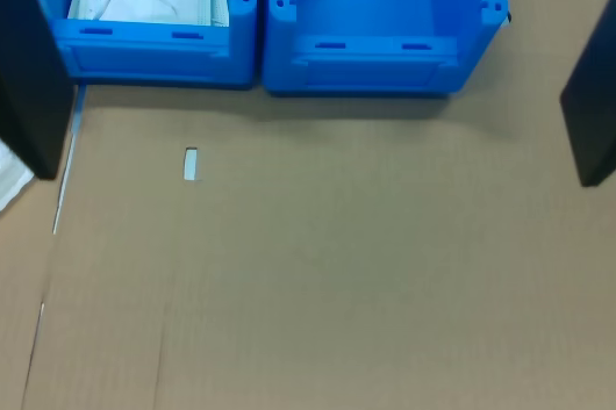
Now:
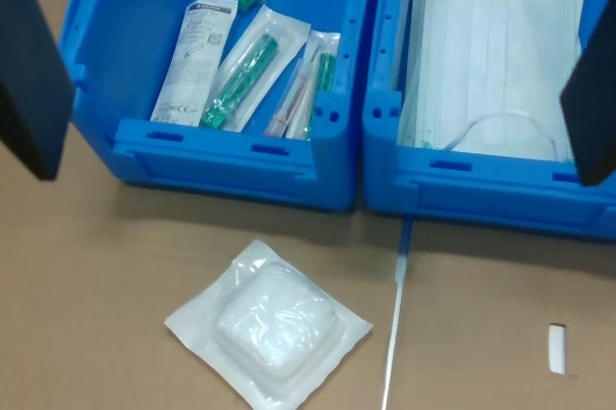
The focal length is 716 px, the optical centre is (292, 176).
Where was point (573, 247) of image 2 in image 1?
[208, 94]
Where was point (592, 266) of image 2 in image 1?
[221, 106]
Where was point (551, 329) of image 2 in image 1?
[187, 152]
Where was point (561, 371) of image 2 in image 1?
[192, 178]
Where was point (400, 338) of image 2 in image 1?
[72, 170]
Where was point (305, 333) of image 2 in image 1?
out of view
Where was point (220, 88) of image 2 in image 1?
out of view
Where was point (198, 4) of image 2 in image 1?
out of view
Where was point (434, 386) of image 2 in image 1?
[97, 200]
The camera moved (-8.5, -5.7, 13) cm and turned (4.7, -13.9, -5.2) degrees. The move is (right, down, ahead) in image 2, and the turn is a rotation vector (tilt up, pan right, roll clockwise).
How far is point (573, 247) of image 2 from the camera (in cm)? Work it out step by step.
Same point in image 1: (208, 94)
Lens distortion: small
Corrected for the turn = (208, 94) rotated by (-4.7, 13.9, 5.2) degrees = (388, 154)
Disparity in x = 388 - 573 = -185 px
Pixels from centre = 388 - 292 = 96 px
Depth = (focal length * move right - pixels from centre * move ahead) / disparity = (716 * (-8.5) - 96 * 13) / (-185) = (-6086 - 1248) / (-185) = -7334 / (-185) = 39.6 cm
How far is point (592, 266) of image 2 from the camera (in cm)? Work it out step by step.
Same point in image 1: (221, 106)
Lens distortion: small
Corrected for the turn = (221, 106) rotated by (-4.7, 13.9, 5.2) degrees = (399, 167)
Disparity in x = 399 - 592 = -193 px
Pixels from centre = 399 - 292 = 107 px
Depth = (focal length * move right - pixels from centre * move ahead) / disparity = (716 * (-8.5) - 107 * 13) / (-193) = (-6086 - 1391) / (-193) = -7477 / (-193) = 38.7 cm
